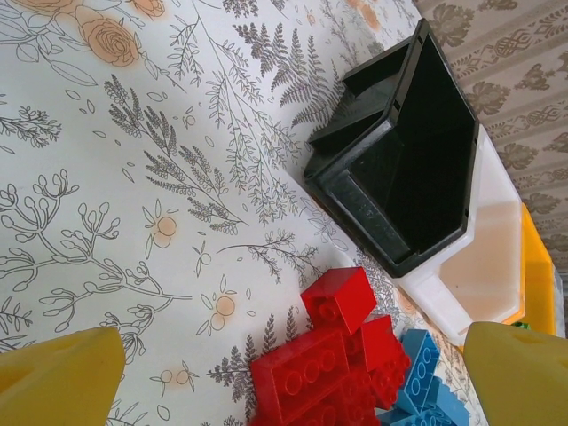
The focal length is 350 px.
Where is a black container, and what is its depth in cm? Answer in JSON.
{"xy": [389, 169], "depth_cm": 35.5}
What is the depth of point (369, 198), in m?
0.247
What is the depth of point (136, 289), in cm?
17.2
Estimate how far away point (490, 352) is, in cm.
8.3
